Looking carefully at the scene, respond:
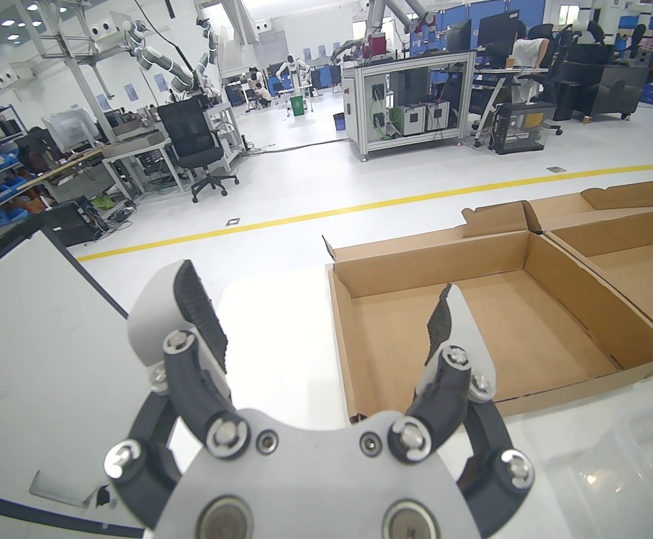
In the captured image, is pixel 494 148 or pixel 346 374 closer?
pixel 346 374

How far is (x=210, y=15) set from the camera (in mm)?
3316

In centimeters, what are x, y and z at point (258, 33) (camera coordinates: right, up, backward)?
(-131.7, 529.7, -509.9)

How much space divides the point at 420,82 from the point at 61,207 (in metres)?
4.289

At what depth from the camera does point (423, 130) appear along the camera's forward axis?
9.119ft

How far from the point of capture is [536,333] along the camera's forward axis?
11.80 inches

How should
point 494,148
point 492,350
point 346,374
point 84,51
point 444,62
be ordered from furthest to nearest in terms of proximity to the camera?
point 84,51 → point 494,148 → point 444,62 → point 492,350 → point 346,374

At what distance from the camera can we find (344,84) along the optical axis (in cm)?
278.7

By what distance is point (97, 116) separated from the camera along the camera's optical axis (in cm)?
302.6

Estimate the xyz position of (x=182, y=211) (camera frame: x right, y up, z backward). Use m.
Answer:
(-1.542, 0.701, -2.740)

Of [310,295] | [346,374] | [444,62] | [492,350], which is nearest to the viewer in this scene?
[346,374]

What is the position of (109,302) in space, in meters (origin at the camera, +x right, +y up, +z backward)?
(-0.448, -0.065, -0.503)

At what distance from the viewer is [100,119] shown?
3.049 metres

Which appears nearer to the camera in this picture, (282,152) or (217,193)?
(217,193)

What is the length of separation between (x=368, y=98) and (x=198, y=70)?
2.499 metres

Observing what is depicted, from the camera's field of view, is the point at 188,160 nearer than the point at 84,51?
Yes

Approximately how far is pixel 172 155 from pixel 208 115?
71.0 centimetres

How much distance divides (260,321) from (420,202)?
6.514 feet

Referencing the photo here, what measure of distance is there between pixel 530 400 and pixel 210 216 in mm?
2713

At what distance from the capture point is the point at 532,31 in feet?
7.186

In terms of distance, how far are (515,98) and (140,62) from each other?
416.5 centimetres

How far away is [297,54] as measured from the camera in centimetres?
525.0

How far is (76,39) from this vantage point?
8.767 ft
